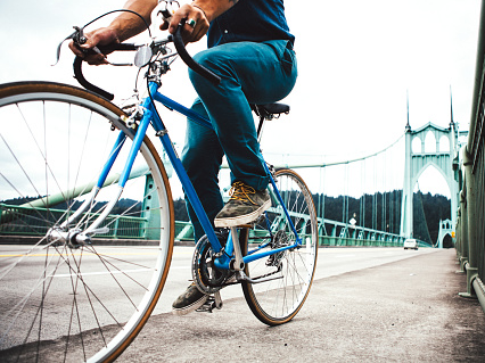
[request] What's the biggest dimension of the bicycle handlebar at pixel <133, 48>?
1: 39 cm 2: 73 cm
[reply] 1
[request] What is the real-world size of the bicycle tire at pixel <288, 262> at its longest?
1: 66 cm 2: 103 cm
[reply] 1
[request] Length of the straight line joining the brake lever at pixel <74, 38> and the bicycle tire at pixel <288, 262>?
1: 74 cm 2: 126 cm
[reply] 2
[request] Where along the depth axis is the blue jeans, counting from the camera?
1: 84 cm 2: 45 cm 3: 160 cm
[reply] 3
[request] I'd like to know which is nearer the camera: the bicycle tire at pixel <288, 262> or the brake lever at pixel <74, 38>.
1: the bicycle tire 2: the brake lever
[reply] 2
